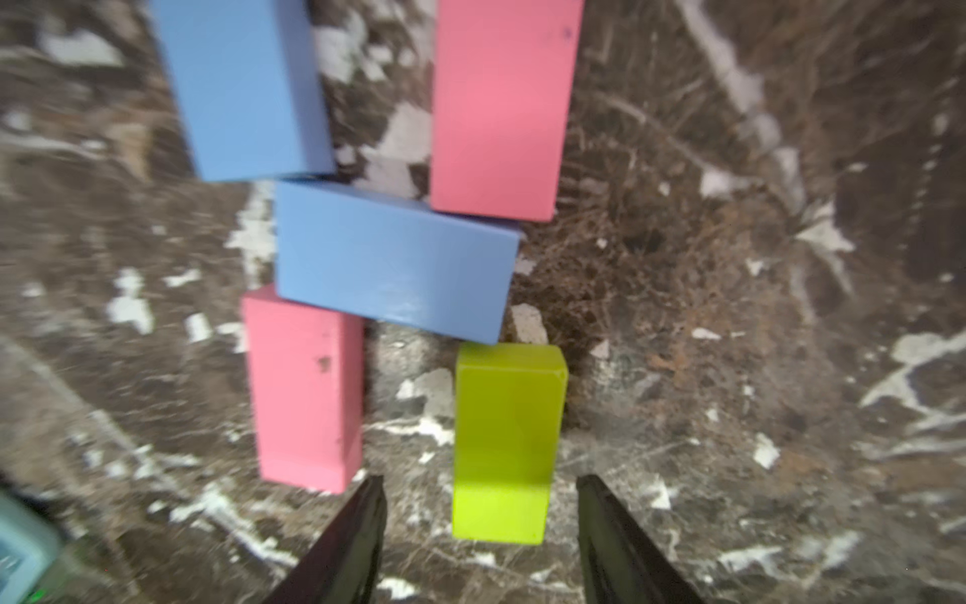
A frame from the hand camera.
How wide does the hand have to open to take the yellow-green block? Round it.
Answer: Approx. 1 in.
